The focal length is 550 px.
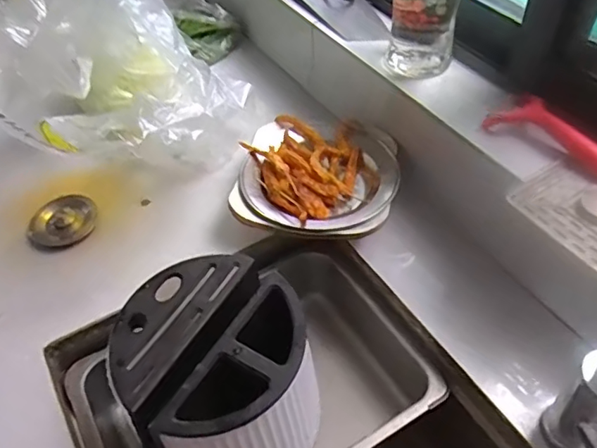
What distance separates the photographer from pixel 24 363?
1.849 feet

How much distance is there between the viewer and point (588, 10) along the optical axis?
1.780 ft

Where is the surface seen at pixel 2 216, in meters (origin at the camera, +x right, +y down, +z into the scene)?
(-0.370, -0.009, 0.683)

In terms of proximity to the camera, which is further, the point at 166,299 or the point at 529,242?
the point at 529,242

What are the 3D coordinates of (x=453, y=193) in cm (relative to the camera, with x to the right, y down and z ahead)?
(18.2, -3.6, 64.4)

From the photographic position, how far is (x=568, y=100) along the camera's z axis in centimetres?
59.0

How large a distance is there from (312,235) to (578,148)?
0.287 metres

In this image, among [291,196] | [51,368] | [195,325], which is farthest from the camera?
[291,196]

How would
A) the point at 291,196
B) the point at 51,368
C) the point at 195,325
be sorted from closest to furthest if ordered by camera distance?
the point at 195,325 → the point at 51,368 → the point at 291,196

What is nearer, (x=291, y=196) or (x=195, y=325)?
(x=195, y=325)

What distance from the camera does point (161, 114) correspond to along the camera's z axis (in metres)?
0.546

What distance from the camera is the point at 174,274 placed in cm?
52.5

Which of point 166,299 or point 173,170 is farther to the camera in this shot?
point 173,170

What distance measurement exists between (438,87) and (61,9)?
0.488 m

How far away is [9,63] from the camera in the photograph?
0.578 m

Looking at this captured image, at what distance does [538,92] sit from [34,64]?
1.914 feet

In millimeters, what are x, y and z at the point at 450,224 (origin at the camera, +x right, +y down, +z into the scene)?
(181, 0, 652)

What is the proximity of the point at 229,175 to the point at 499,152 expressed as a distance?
0.348 m

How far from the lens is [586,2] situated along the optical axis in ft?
1.760

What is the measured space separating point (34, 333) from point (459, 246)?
0.486m

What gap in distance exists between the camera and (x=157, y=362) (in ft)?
1.546

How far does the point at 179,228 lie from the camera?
0.682 meters

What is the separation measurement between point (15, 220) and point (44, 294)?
0.404 feet
